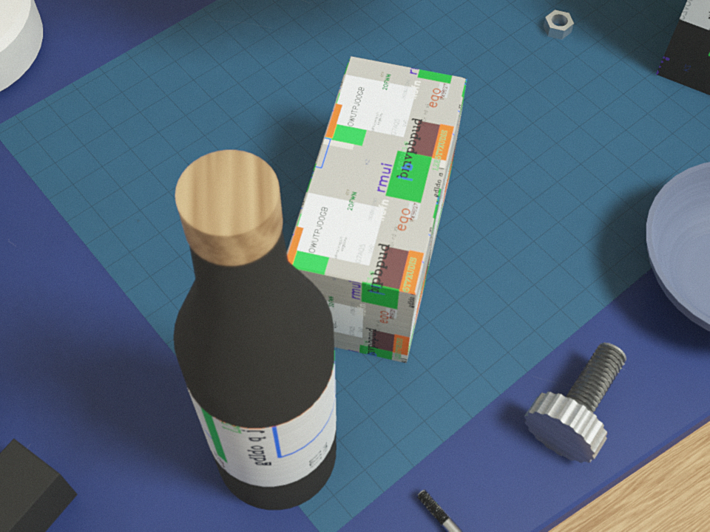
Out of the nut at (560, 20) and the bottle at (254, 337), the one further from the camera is the nut.
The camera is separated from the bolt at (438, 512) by 0.455 m.
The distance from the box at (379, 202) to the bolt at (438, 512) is 0.151 m.
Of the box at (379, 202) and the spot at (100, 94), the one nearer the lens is the box at (379, 202).
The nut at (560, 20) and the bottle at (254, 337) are 0.388 m apart.
